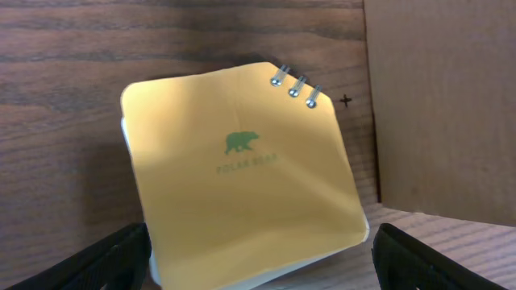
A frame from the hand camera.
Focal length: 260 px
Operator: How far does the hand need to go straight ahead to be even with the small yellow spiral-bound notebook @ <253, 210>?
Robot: 1.3 cm
